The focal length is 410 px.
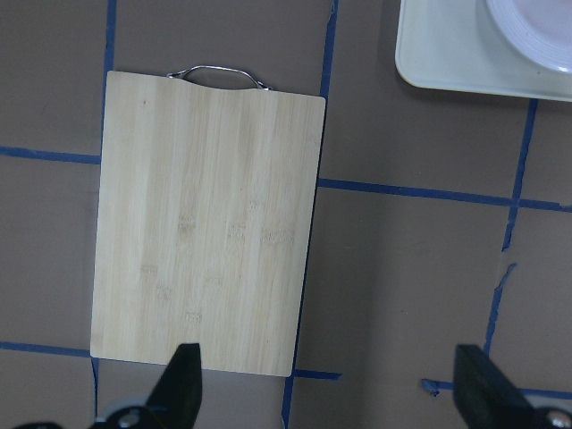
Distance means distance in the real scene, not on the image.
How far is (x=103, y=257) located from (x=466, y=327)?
44.2 centimetres

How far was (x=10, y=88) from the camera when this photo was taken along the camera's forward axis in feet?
1.515

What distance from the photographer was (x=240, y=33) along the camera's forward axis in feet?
1.503

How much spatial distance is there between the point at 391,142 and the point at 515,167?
14.9cm

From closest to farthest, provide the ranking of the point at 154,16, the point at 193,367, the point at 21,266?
1. the point at 193,367
2. the point at 154,16
3. the point at 21,266

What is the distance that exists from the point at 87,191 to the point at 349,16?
1.173 ft

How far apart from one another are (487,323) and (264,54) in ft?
1.360

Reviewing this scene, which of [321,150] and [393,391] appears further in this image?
[393,391]

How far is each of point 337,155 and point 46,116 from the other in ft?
1.092

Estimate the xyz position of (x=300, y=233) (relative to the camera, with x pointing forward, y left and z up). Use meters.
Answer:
(0.478, -0.014, -0.020)

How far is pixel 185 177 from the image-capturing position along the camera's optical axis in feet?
1.527

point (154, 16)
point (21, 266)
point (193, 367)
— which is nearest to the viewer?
point (193, 367)

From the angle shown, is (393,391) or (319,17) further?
(393,391)

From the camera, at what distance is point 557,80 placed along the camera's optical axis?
0.470 metres

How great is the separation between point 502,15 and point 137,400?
0.625 metres

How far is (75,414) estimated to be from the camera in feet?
1.701

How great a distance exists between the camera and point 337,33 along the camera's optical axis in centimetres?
46.0

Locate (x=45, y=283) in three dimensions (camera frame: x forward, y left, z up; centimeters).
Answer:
(49.4, 29.0, -8.1)

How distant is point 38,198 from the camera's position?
0.480 meters

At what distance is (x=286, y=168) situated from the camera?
46.6cm

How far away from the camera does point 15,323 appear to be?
19.70 inches

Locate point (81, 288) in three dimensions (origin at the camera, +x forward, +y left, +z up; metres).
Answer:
(0.495, 0.247, -0.086)

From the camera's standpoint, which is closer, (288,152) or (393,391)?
(288,152)
